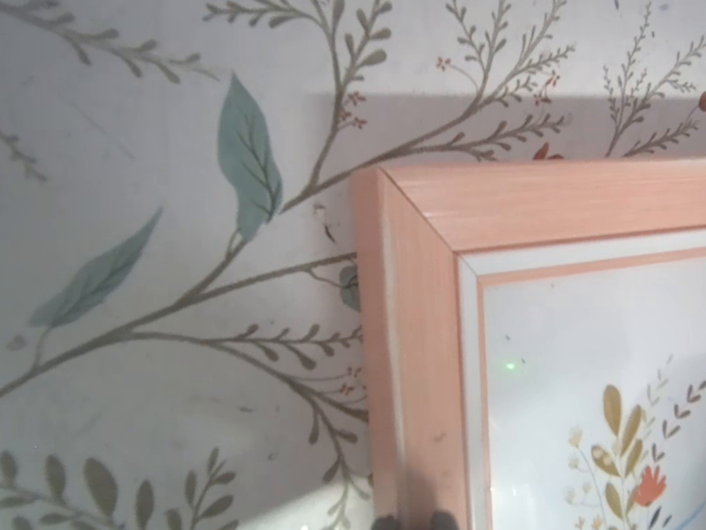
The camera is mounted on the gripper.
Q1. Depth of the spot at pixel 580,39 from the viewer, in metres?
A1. 0.111 m.

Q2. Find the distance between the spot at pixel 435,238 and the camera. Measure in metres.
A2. 0.090 m.

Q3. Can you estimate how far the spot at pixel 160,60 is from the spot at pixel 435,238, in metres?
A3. 0.060 m.

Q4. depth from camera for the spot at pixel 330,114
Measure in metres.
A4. 0.102 m.

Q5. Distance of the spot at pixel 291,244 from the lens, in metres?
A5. 0.103 m.

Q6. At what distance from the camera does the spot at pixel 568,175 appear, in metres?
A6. 0.095 m.

